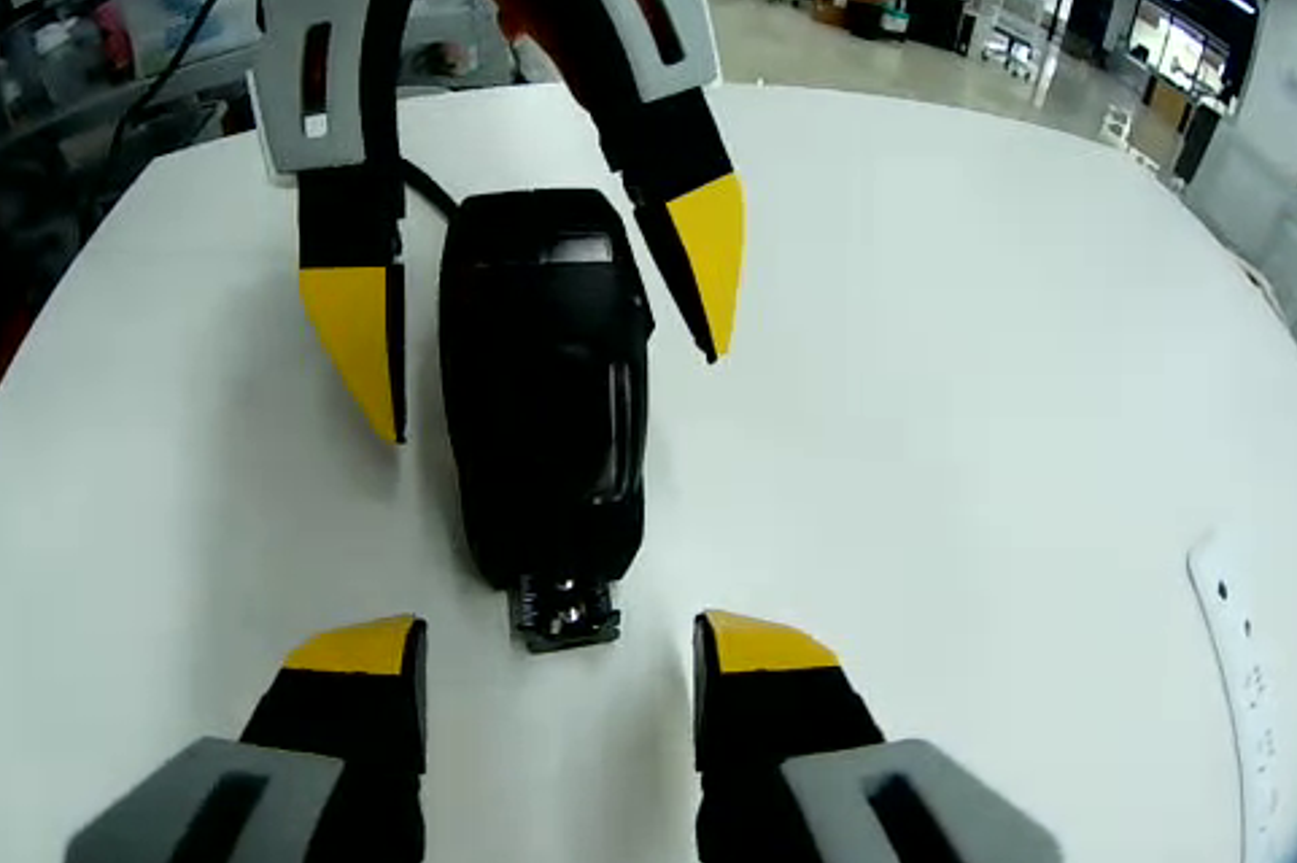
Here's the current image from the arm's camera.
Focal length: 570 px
Depth of the black tape measure from the viewer? [cm] Roughly is fine. Reply in plain English.
Answer: Along the camera's viewing axis, the black tape measure is 11 cm out.
The black tape measure less wide than 2.1 cm?
Answer: No
